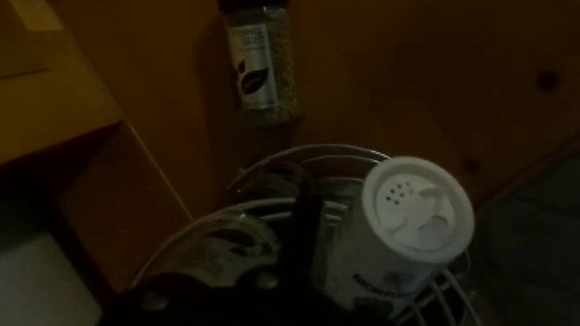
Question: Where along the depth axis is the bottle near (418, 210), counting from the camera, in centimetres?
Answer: 20.9 centimetres from the camera.

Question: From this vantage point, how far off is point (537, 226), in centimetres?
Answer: About 41.2 centimetres from the camera.

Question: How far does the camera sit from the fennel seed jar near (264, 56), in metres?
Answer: Looks like 0.389 metres.

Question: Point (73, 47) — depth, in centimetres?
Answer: Looks like 45.1 centimetres.

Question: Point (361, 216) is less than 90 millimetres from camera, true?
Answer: no

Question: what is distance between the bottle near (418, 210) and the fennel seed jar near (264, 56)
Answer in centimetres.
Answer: About 20.7 centimetres.

